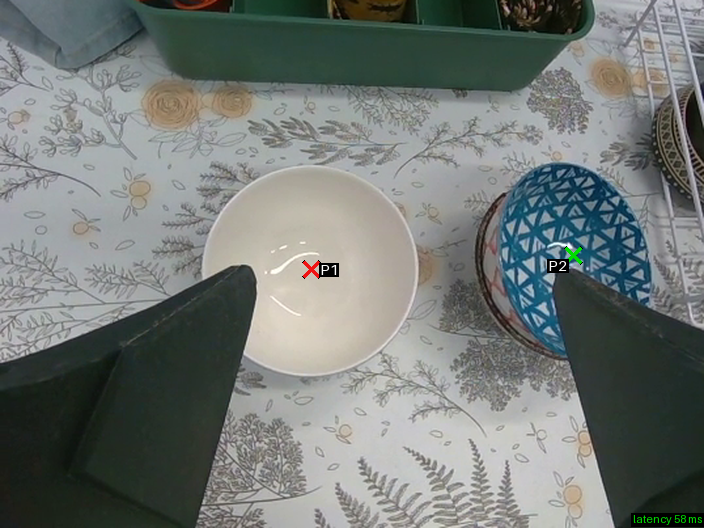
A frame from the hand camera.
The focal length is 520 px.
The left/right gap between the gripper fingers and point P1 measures 0.06 m to the left.
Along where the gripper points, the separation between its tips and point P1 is 0.11 m.
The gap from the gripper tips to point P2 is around 0.23 m.
